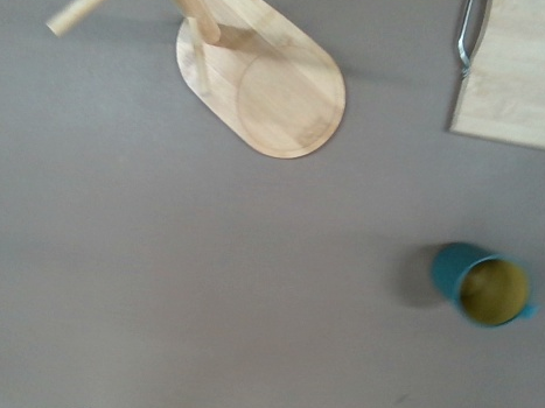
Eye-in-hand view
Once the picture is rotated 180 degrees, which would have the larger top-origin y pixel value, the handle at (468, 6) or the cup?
the handle

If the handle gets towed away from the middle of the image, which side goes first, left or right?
right

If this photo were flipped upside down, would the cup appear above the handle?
yes

